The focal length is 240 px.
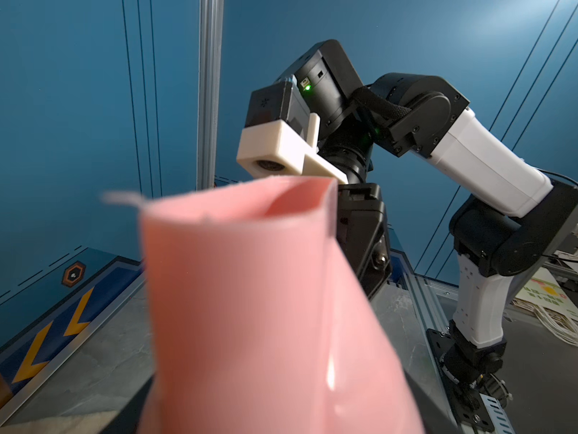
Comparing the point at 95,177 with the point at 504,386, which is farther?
the point at 504,386

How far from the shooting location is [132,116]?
1.584 ft

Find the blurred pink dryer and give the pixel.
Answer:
[248, 300]

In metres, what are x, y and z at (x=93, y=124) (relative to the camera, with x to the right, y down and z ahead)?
(-0.338, -0.149, 0.403)

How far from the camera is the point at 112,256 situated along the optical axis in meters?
0.526

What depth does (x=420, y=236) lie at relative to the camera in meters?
0.793

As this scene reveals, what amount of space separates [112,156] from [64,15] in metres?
0.208

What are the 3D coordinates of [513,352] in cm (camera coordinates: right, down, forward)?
(58.6, 33.0, 66.2)

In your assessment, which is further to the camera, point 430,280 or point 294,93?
point 430,280

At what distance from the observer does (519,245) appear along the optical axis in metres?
0.325

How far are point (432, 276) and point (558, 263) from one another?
0.767 meters

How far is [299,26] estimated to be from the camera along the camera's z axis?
607 millimetres

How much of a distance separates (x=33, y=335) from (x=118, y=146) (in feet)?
1.103

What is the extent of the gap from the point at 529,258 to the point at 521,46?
493 mm

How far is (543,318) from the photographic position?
2.573ft

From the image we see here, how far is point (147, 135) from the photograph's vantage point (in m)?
0.534

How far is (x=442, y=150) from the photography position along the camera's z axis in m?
0.259

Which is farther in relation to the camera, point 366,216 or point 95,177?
point 95,177
